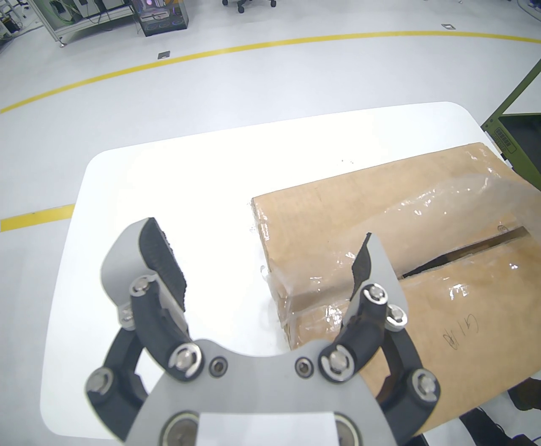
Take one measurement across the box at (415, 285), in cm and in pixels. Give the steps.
True size ≈ 24.5 cm
Opposite edges: (386, 164), (449, 419)
Size in the image = √((449 − 386)² + (419 − 164)²) = 263 px
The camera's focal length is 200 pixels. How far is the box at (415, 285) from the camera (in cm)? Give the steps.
Distance = focal length × true size ÷ size in the image = 200 × 24.5 ÷ 263 = 18.6 cm
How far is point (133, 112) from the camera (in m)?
1.457
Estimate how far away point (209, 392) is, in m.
0.055
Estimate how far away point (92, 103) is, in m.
1.533
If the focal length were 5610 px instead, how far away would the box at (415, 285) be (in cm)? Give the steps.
Distance = focal length × true size ÷ size in the image = 5610 × 24.5 ÷ 263 = 522.6 cm
